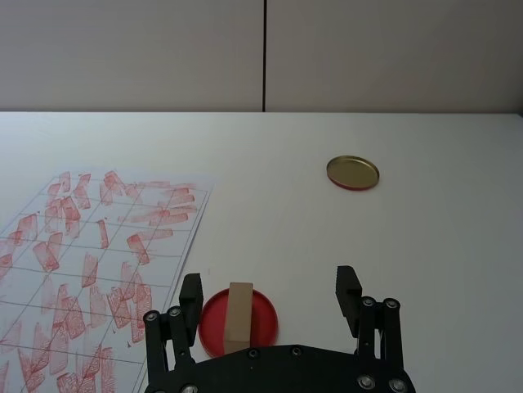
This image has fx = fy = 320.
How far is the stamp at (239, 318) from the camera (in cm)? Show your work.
Real size ≈ 1.8 cm
Endpoints: (225, 317), (251, 319)
Size in pixels = √((251 − 225)² + (319 − 317)²) = 26 px
Depth = focal length × real size ÷ size in pixels = 320 × 1.8 ÷ 26 = 22.2 cm
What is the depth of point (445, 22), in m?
0.437
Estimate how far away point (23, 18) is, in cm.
42.3
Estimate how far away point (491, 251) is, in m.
0.332
